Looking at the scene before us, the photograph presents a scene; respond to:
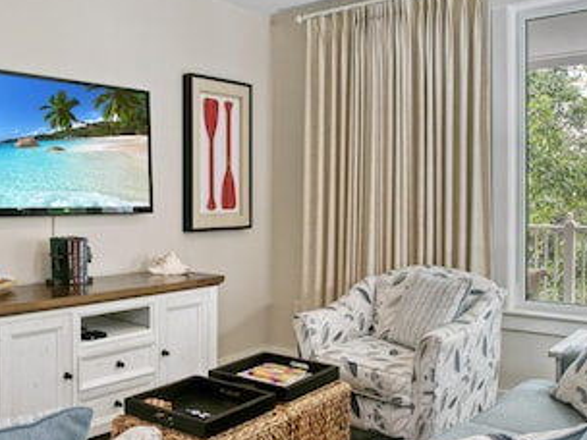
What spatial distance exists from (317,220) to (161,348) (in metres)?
1.54

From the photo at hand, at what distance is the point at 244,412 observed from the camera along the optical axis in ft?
7.27

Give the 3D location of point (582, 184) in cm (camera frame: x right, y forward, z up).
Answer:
(160, 393, 20)

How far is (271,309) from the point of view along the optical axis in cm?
498

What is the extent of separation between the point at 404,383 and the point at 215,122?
7.28 feet

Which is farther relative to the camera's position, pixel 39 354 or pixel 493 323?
pixel 493 323

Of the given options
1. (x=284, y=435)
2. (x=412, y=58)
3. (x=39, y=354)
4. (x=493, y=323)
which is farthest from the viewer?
(x=412, y=58)

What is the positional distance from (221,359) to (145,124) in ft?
5.61

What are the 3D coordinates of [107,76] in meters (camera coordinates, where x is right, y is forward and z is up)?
(-1.08, 3.76, 0.83)

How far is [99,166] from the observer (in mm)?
3642

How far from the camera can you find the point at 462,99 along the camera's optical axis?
4014 millimetres

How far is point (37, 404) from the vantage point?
2873 mm

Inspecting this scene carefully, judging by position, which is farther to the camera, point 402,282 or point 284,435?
point 402,282

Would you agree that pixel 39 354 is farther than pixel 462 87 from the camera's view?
No

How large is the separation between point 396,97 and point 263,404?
250 cm

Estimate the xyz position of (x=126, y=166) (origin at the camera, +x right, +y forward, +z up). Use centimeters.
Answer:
(-98, 379, 31)

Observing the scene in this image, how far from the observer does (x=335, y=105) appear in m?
4.47

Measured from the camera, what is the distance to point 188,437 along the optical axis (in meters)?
2.07

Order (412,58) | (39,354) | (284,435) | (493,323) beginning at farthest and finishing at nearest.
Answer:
(412,58) → (493,323) → (39,354) → (284,435)

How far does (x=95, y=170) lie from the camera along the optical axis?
143 inches

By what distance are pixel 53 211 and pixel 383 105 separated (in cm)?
215

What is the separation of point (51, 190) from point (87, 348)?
2.89 feet

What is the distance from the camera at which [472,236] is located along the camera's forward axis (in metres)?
4.00
